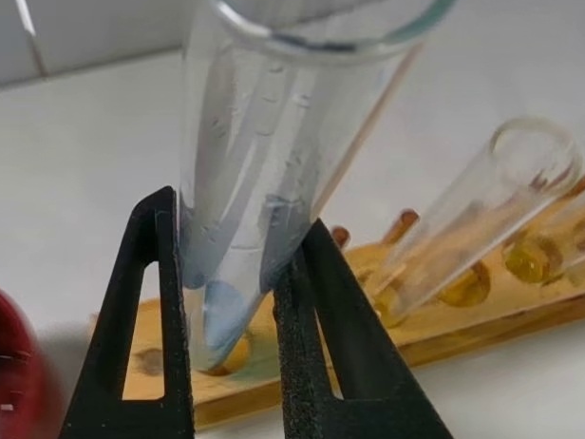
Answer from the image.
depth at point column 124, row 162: 331mm.
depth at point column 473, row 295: 230mm.
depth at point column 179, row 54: 369mm.
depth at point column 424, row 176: 354mm.
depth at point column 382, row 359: 89mm.
